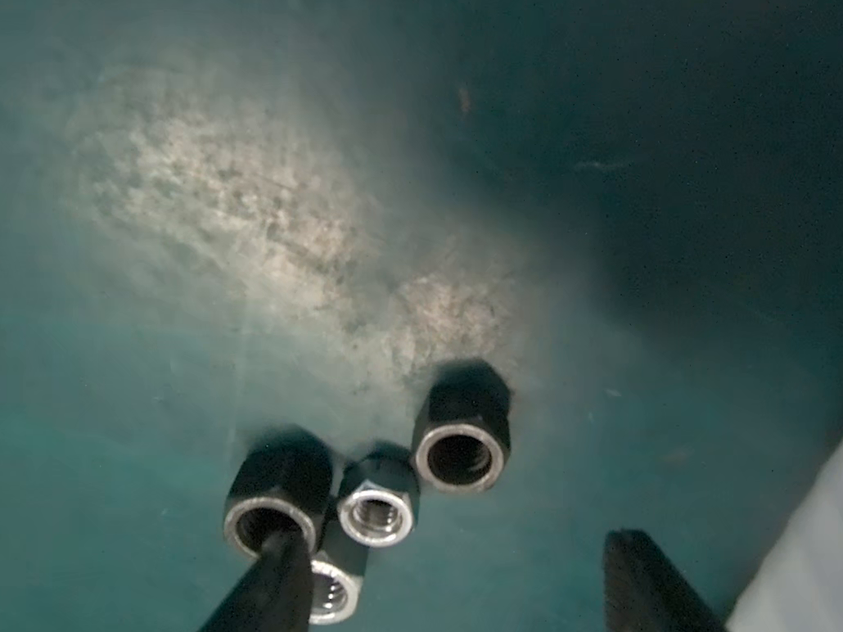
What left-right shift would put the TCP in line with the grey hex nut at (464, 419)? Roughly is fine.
4 mm right
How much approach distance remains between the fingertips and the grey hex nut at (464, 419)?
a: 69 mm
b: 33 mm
b
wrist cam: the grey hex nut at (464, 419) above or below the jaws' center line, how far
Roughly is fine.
8 mm up
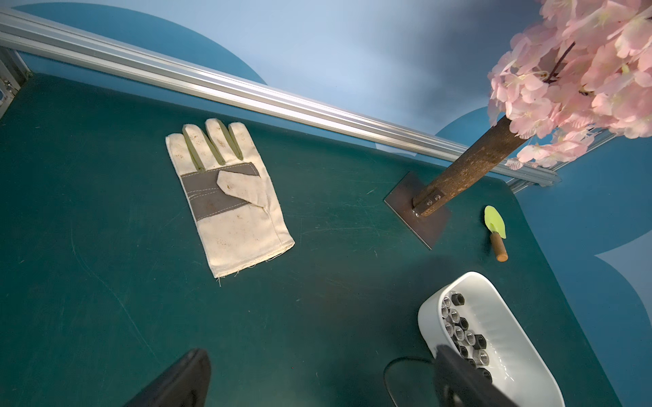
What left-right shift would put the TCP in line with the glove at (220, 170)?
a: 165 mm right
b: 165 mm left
b
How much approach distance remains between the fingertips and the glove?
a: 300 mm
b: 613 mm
a
